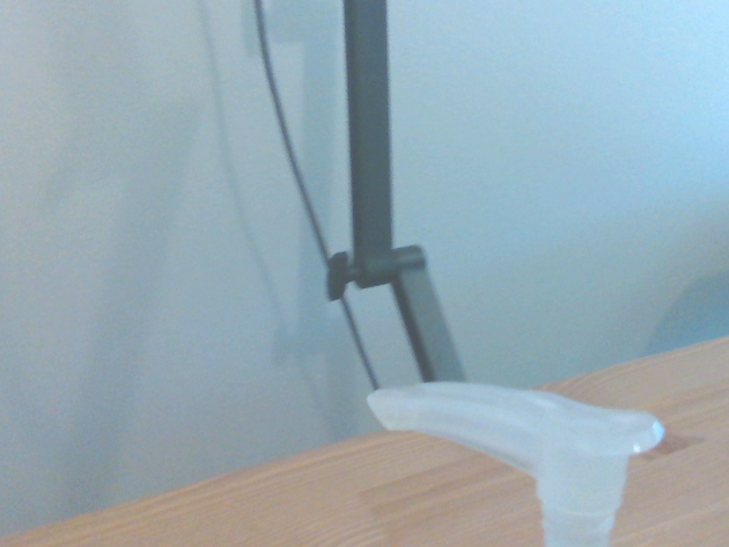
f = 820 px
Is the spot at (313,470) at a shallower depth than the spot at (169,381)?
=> yes
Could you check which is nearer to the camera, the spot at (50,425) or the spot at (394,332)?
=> the spot at (50,425)
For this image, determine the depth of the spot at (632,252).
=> about 87.3 cm
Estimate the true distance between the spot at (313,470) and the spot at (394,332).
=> about 34.0 cm
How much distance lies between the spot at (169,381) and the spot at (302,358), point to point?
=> about 11.5 cm
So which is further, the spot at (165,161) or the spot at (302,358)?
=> the spot at (302,358)
